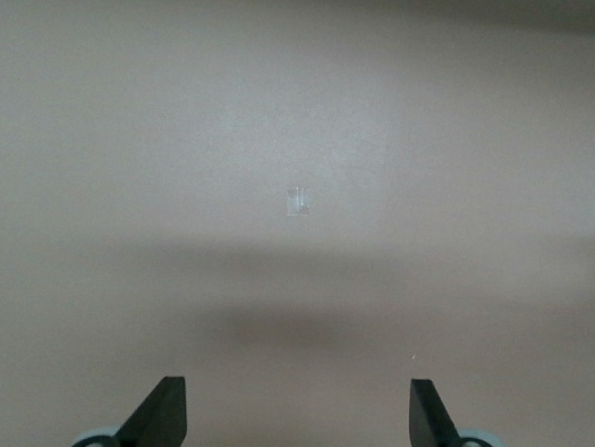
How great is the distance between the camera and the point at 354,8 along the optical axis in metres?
0.46

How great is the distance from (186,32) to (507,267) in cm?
43.4

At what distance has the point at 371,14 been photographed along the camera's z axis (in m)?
0.46

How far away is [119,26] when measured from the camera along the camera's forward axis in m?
0.46

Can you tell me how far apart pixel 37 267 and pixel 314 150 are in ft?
1.04

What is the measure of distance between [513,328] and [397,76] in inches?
12.47

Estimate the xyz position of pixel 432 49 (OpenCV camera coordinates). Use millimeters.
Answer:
(147, -189, 468)

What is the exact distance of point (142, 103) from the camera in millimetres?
466

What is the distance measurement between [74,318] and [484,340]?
0.46 metres

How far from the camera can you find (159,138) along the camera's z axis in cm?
46.9

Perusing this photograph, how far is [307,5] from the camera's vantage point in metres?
0.46

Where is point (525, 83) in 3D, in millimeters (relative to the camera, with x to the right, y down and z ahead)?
(254, -157, 473)

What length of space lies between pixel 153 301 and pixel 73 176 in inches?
6.08

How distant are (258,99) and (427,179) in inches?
7.98

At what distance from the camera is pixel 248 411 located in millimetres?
493

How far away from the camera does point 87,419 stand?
19.28 inches

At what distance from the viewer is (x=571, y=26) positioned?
18.45 inches

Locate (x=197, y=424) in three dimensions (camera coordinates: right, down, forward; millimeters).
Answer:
(-110, 224, 493)
